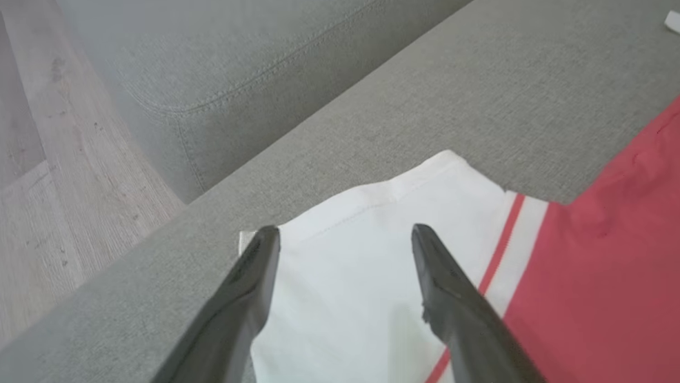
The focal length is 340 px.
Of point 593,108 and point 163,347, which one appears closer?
point 163,347

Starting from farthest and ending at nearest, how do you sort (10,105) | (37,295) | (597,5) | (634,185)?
(10,105) > (37,295) > (597,5) > (634,185)

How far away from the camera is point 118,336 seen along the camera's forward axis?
0.175 meters

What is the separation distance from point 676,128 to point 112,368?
31.3 centimetres

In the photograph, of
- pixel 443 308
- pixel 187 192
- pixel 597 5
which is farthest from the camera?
pixel 187 192

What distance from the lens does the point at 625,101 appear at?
189 millimetres

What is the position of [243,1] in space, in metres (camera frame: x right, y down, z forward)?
(-0.101, -0.199, 0.358)

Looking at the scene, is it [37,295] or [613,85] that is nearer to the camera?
[613,85]

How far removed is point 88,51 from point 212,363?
52.4 cm

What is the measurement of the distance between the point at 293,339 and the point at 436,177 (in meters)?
0.109

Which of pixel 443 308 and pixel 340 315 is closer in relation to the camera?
pixel 443 308

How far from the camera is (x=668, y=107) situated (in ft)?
0.571

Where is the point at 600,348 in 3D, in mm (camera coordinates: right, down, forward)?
(98, 59, 120)

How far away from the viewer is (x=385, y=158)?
202 mm

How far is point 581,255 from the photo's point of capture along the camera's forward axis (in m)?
0.140

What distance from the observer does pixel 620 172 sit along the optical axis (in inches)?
6.09

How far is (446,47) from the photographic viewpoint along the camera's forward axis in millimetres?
259

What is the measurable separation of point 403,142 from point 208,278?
0.137m

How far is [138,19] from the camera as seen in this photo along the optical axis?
0.382 metres

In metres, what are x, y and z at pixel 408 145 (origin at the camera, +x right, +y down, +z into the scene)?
(0.041, -0.028, 0.204)

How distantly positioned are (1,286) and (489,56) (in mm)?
922

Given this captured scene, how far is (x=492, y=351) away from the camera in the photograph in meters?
0.062

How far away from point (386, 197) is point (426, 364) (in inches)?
3.27
